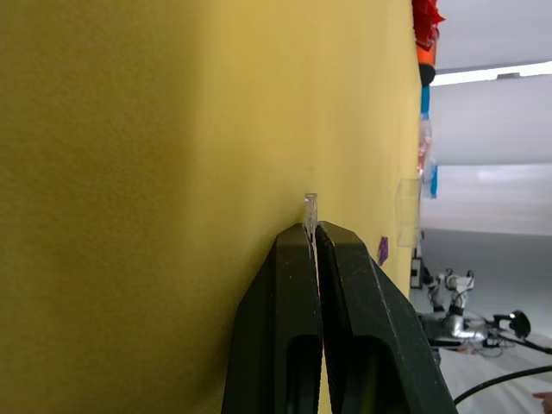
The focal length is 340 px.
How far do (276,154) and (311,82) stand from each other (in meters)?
0.035

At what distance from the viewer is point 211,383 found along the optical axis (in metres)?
0.070

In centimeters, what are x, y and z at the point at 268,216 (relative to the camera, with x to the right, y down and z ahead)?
(-0.1, 0.3, 8.8)

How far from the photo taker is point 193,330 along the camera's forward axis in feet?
0.215

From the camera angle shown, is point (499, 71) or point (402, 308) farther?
point (499, 71)

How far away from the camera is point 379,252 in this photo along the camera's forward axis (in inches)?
9.72

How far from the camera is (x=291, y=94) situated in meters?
0.097

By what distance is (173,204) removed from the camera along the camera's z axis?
0.199 ft

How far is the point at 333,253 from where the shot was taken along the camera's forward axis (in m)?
0.076

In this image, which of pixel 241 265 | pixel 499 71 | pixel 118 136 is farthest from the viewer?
pixel 499 71

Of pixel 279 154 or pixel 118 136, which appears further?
pixel 279 154

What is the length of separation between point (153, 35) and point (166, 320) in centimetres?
4.9

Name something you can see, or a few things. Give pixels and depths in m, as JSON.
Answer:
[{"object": "grey-white fuse", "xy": [310, 208], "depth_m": 0.099}]

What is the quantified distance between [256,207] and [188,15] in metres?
0.042

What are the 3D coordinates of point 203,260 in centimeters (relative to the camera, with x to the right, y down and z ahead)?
(-1.4, 1.1, 6.7)

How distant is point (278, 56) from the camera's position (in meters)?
0.090

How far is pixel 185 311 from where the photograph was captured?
0.064m

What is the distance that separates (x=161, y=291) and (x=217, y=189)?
0.023 meters
